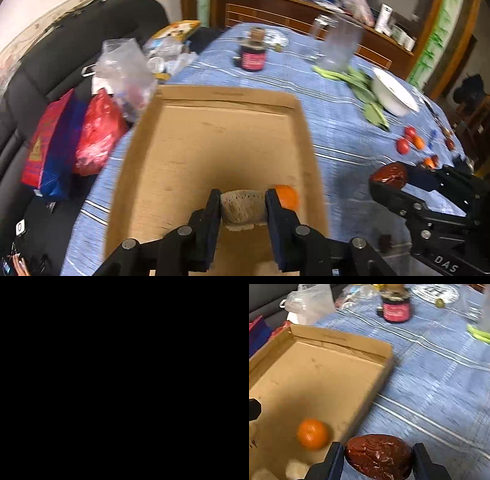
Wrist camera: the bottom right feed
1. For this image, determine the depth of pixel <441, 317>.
37.7 cm
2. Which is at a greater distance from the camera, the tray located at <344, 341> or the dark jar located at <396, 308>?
the dark jar
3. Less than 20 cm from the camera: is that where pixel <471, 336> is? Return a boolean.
false
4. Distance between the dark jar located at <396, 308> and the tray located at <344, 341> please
13.1 cm
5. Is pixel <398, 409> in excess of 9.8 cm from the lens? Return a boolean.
true
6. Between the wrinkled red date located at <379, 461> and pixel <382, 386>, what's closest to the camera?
the wrinkled red date located at <379, 461>
